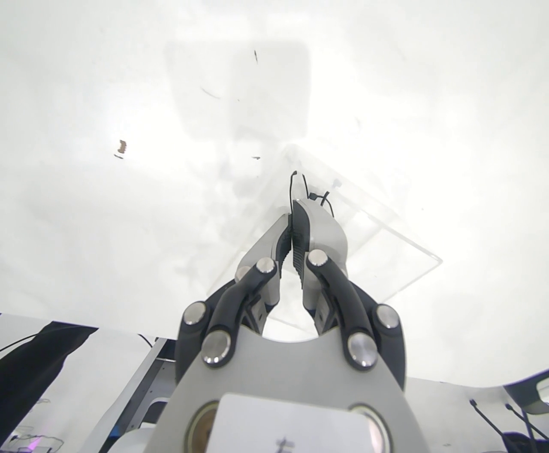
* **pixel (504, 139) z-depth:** 10.7 cm.
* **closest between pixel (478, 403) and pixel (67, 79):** Pixel (67, 79).
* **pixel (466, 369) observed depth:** 25.4 cm.
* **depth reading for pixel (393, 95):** 9.7 cm.
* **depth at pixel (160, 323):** 19.8 cm.
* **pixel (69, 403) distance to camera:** 191.0 cm.
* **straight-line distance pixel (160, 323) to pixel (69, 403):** 329.6 cm.
